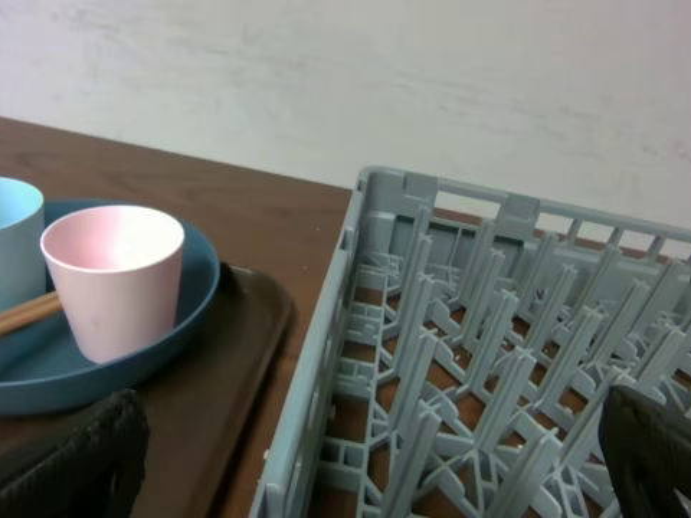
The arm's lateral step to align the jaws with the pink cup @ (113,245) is six inches to the left.
